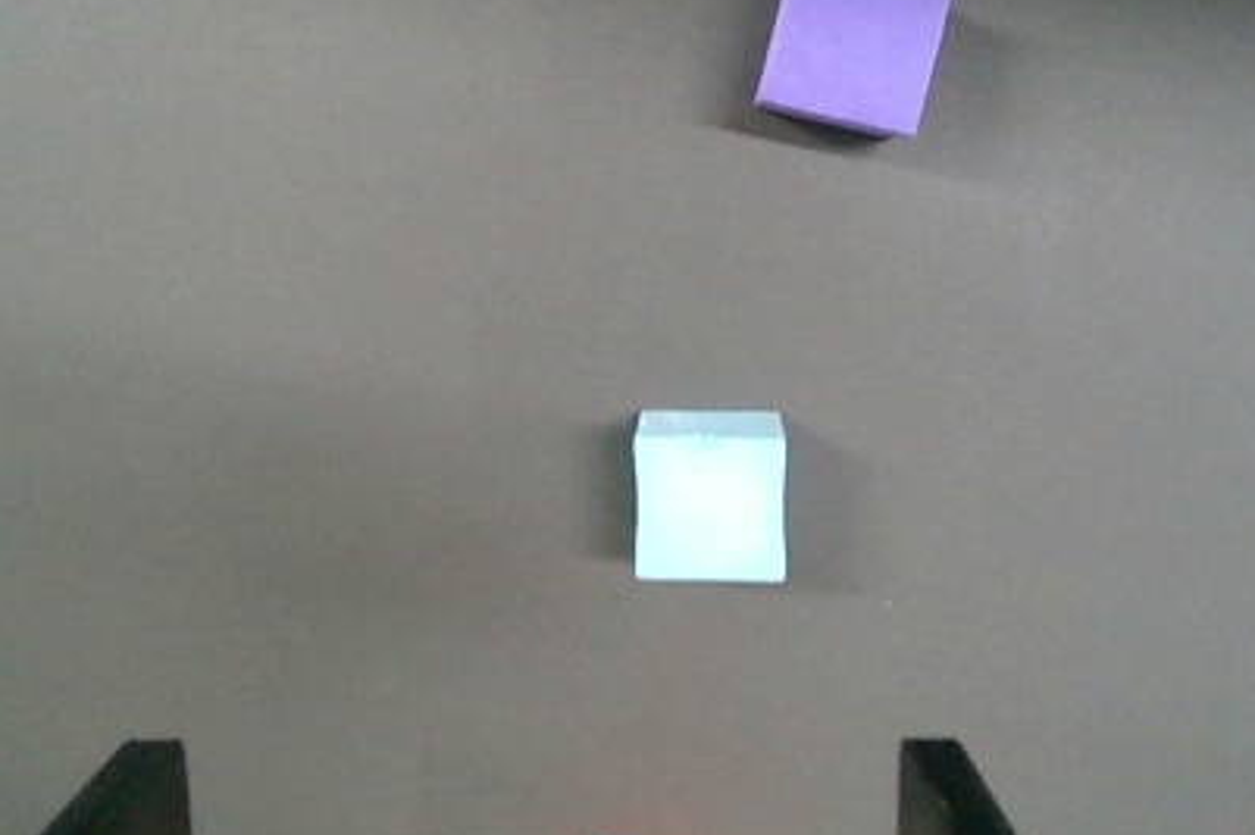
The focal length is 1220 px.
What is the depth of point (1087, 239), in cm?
51.7
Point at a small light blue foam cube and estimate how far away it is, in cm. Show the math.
Pixel: (705, 467)
Edge pixels: (640, 497), (783, 497)
Size in pixels = 783 - 640 = 143 px
Actual size ≈ 5.8 cm
Depth = focal length · actual size / size in pixels = 1220 · 5.8 / 143 = 49.5 cm
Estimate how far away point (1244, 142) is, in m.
0.505
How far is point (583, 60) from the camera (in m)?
0.525
